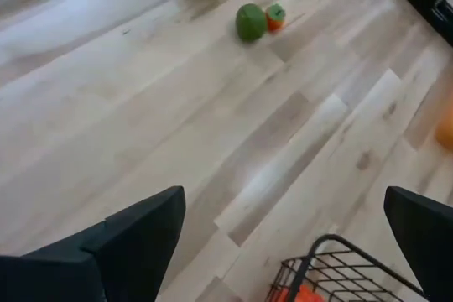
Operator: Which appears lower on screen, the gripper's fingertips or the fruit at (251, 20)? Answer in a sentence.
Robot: In the photo, the gripper's fingertips appear lower than the fruit at (251, 20).
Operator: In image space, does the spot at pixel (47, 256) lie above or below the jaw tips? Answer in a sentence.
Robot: The spot at pixel (47, 256) appears below the jaw tips in the picture.
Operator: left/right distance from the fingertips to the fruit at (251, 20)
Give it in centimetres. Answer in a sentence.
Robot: Compared with the fingertips, the fruit at (251, 20) sits off to the side by 2.8 centimetres to the left.
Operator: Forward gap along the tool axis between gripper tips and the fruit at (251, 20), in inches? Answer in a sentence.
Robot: Looking down the gripper's axis, the fingertips are behind the fruit at (251, 20) by 12.8 inches.
